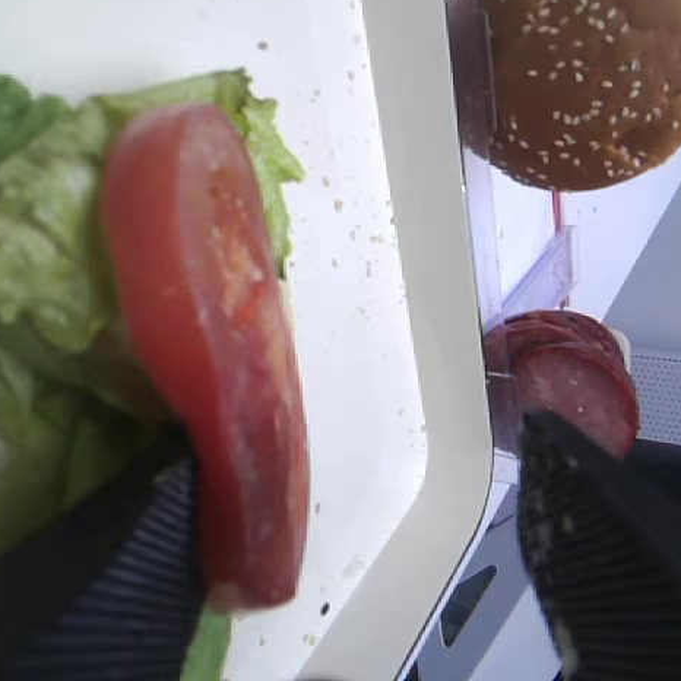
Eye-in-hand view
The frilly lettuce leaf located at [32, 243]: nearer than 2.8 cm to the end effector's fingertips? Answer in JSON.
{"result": false}
